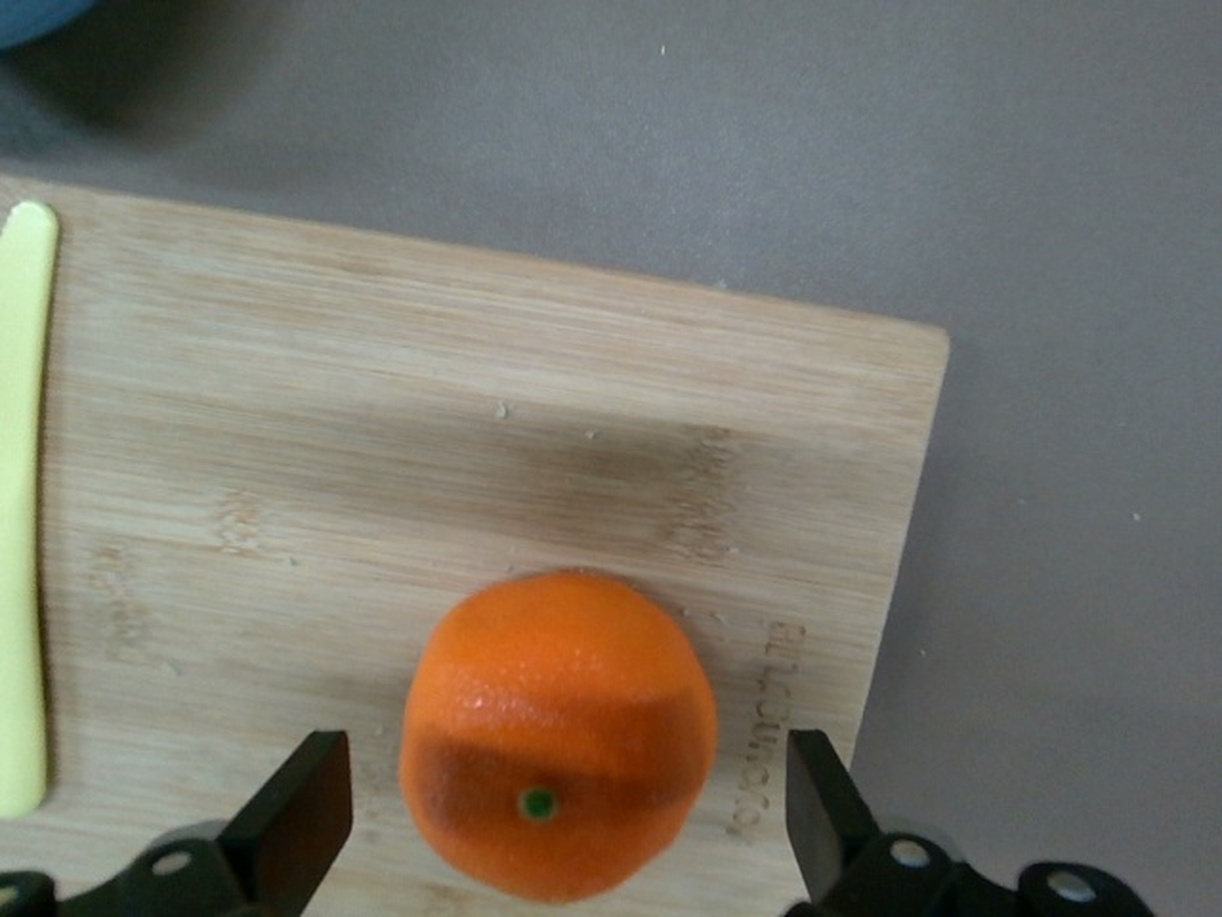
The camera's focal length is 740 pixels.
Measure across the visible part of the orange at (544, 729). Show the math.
Physical span ≈ 7.0 cm
Edges: (414, 675), (699, 794)
Span in pixels = √((699 − 414)² + (794 − 675)²) = 309 px
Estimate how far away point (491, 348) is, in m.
0.190
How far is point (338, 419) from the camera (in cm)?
19.4
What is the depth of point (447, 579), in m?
0.202
